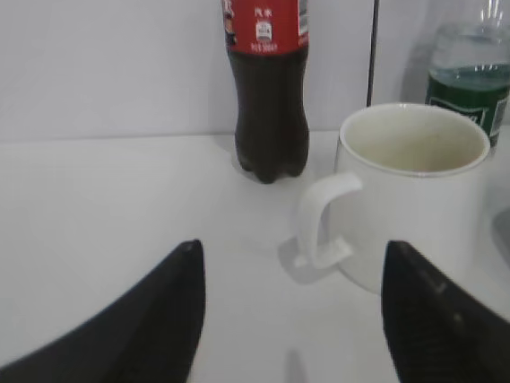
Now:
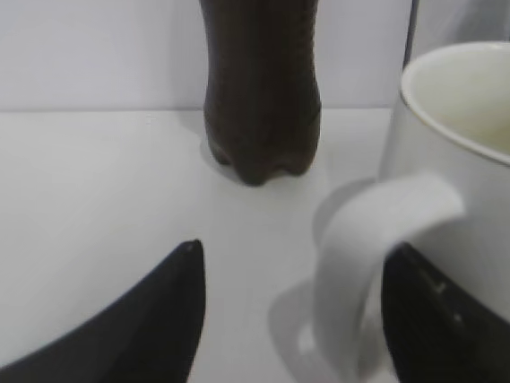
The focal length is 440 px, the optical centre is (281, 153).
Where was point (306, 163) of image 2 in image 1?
[301, 169]
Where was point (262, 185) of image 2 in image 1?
[272, 183]
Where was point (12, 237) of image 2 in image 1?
[126, 214]
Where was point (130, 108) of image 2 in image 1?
[180, 133]
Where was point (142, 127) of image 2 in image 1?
[191, 146]
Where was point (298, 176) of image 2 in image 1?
[296, 176]
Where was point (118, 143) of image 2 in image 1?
[177, 157]
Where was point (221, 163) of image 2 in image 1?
[246, 170]
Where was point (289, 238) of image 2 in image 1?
[289, 213]
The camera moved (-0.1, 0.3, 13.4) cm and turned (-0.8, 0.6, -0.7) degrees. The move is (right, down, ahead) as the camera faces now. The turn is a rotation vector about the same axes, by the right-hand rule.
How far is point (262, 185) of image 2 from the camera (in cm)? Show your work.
Match in image 1: (272, 183)
Lens distortion: small
With the camera's turn undone = (272, 183) rotated by (0.8, -0.6, 0.7) degrees = (267, 177)
Parallax in y = 177 - 185 = -8 px, too small to triangulate
Estimated depth ~ 22.6 cm
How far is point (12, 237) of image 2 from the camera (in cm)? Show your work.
Match in image 1: (126, 214)
Lens distortion: small
With the camera's turn undone = (126, 214) rotated by (0.8, -0.6, 0.7) degrees = (120, 206)
Parallax in x = 120 - 12 = 108 px
Pixels from centre = 120 - 281 = -161 px
Depth = (focal length * move right - pixels from centre * move ahead) / parallax = (440 * (-0.1) - (-161) * 13.4) / 108 = (-44 - (-2157.4)) / 108 = 2113.4 / 108 = 19.6 cm
